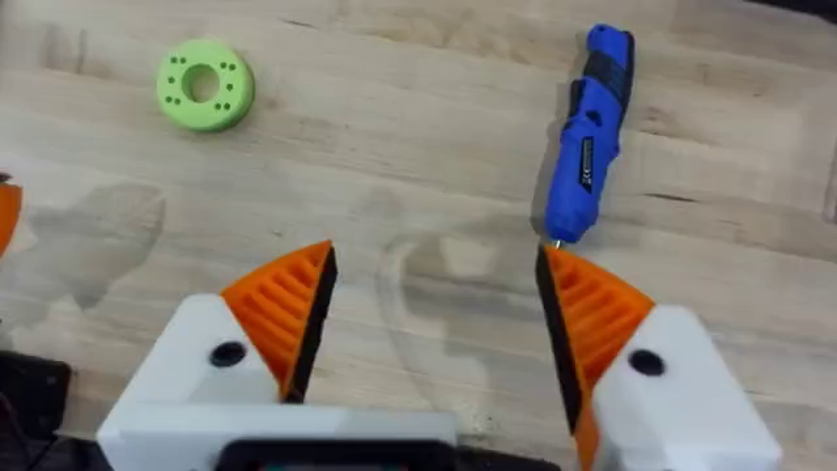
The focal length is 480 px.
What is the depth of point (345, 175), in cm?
47.7
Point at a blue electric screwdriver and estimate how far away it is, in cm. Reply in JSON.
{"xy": [599, 90], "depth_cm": 43.5}
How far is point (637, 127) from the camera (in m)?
0.470
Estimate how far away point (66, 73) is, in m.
0.486
